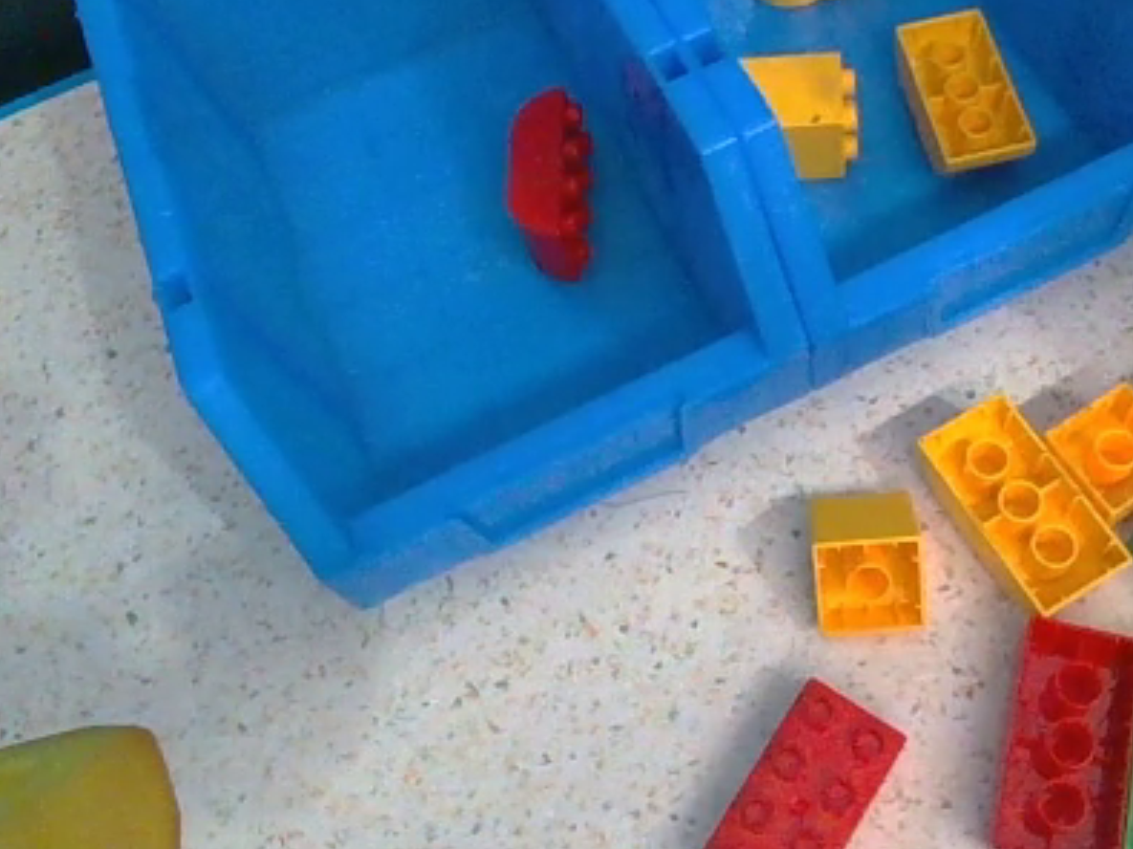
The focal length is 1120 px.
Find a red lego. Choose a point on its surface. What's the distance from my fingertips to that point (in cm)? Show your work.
Where the fingertips would meet: at (717, 792), depth: about 9.3 cm
Red lego: at (775, 844), depth: about 29.9 cm
Ahead = object depth - fingertip depth = 29.9 - 9.3 = 20.6 cm
Right of the fingertips: about 1.8 cm
Down from the fingertips: about 9.0 cm
Straight-line distance = sqrt(ahead^2 + right^2 + down^2) = sqrt(20.6^2 + 1.8^2 + 9.0^2) = 22.6 cm
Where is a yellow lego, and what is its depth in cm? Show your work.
Pixel: (1005, 486)
Edges: (953, 419), (1084, 593)
Span in pixels = sqrt((1084 - 953)^2 + (593 - 419)^2) = 218 px
Actual span: about 6.4 cm
Distance from the camera = focal length * actual span / span in pixels = 1120 * 6.4 / 218 = 32.9 cm
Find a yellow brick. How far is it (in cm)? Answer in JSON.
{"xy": [1125, 457], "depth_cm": 33.7}
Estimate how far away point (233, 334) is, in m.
0.295
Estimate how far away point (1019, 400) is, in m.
0.366
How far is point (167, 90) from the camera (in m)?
0.353
